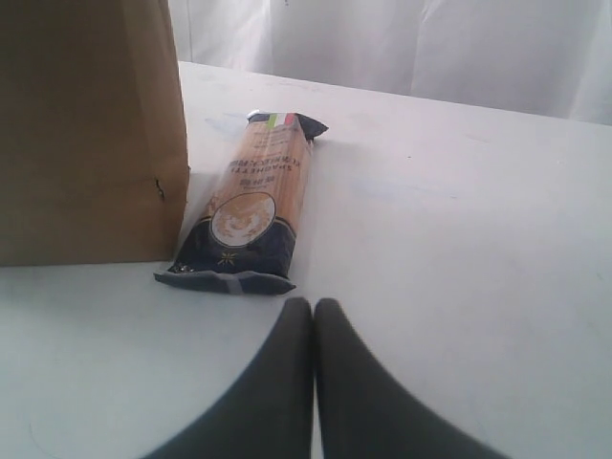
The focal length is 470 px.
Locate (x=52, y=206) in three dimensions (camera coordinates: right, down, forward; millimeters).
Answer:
(-173, -2, 325)

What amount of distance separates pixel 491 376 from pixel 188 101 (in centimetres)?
50.3

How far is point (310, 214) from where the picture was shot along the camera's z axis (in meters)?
0.436

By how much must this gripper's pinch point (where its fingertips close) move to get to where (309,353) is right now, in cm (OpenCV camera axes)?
(-0.1, -0.5, -2.8)

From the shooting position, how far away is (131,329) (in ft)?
1.038

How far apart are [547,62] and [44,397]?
28.46 inches

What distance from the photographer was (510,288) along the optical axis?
1.209 ft

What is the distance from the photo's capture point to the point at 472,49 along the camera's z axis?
2.303ft

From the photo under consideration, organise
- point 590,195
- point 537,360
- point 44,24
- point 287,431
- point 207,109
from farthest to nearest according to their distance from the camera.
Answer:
point 207,109, point 590,195, point 537,360, point 44,24, point 287,431

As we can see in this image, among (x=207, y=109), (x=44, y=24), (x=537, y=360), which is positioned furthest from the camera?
(x=207, y=109)

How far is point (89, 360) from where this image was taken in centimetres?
29.6

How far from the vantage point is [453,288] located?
36.6 centimetres

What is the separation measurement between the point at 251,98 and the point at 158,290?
384 mm

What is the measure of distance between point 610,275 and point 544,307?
7.9cm

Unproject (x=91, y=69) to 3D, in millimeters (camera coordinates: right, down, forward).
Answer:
(-124, -81, 277)

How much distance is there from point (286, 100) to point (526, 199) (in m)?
0.340

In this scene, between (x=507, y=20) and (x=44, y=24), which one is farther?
(x=507, y=20)

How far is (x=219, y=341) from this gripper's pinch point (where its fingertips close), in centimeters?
20.7

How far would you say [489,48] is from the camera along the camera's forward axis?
27.37 inches

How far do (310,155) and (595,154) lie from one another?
34.7 centimetres

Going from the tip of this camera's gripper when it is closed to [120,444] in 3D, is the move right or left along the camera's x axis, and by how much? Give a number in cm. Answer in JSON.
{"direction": "left", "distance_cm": 10.0}

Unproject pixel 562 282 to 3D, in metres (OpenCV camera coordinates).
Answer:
(0.204, 0.058, 0.377)

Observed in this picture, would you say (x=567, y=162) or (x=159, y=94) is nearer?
(x=159, y=94)

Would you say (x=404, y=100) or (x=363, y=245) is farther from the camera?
(x=404, y=100)

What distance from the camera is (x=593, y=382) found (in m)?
0.300

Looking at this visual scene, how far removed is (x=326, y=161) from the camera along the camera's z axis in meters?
0.524

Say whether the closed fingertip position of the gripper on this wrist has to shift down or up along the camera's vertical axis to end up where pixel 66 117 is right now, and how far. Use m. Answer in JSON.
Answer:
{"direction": "up", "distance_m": 0.089}
